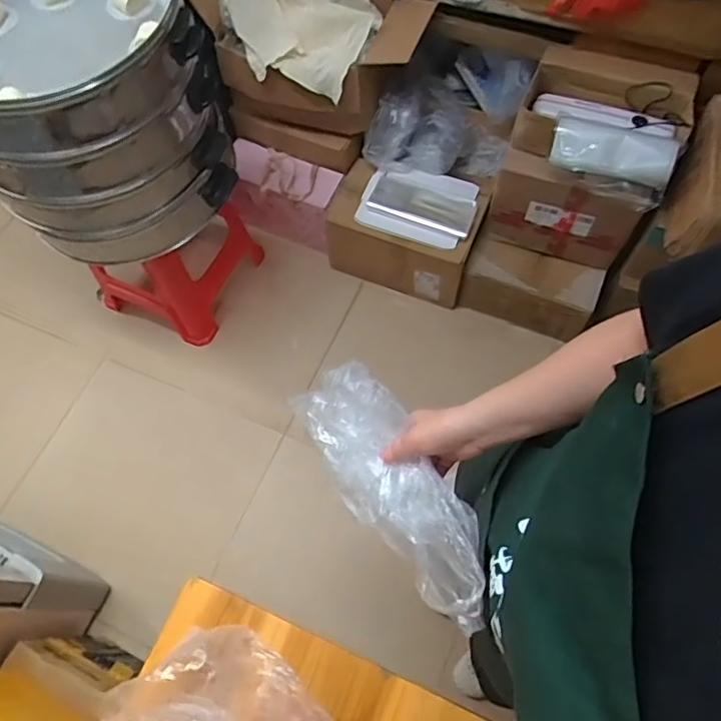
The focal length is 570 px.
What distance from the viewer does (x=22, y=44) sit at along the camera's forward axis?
1.172m

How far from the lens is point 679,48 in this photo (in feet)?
4.073

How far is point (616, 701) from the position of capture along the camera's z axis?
0.926ft

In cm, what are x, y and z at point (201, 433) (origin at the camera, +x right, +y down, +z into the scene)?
(-43.1, 19.7, 155.0)

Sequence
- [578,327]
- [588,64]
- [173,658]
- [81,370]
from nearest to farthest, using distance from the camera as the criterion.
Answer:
[173,658]
[588,64]
[578,327]
[81,370]

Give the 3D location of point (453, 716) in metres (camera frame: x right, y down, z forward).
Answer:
(0.107, 0.411, 0.658)

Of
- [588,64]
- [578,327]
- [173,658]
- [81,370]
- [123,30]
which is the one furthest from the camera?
[81,370]

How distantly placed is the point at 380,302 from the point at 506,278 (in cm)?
42.5

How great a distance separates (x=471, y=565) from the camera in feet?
1.833

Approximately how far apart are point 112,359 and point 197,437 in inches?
16.90

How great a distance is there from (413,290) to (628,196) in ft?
2.147

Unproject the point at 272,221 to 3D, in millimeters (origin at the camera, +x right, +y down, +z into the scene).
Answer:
(-292, -463, 1904)

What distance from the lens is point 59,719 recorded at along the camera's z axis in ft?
3.318

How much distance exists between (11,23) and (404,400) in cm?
124.7

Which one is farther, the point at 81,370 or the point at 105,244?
the point at 81,370

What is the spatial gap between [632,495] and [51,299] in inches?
75.13

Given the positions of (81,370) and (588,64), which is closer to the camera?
(588,64)

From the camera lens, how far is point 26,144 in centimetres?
98.9

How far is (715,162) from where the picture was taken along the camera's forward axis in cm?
118.5

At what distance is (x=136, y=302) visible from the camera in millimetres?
1706

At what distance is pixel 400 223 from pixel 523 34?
20.49 inches

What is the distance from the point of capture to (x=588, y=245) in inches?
56.70

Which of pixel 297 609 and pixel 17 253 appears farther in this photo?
pixel 17 253
